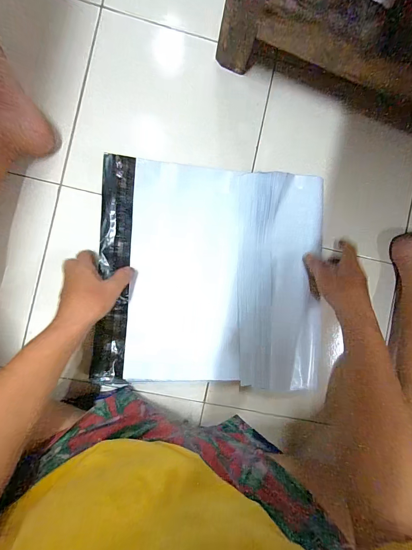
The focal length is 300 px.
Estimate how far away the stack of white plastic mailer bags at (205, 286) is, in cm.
47.7
